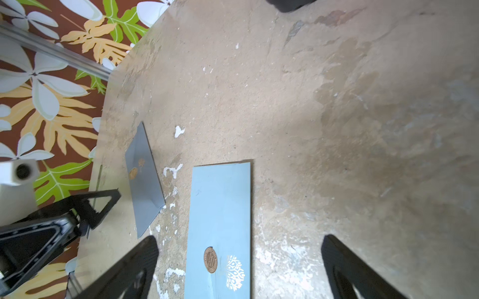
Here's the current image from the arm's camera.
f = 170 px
State whether the blue envelope at (220,203) lies to the right or left of the grey envelope at (145,187) as seen in the image.
=> right
Depth relative to the camera, the grey envelope at (145,187) vs the round brown seal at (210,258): closer or farther?
=> farther
To avoid a collision with the round brown seal, should the gripper sidestep left or right?
=> right
Measured from the camera, is the grey envelope at (145,187) closer or farther than the blue envelope at (220,203)?
=> farther
Assuming the grey envelope at (145,187) stays put, should the round brown seal be carried down or up in the picture to reach it?
=> up
If the robot picked up the blue envelope at (220,203) and carried it over to the round brown seal, would it move up or down in the image?
=> down
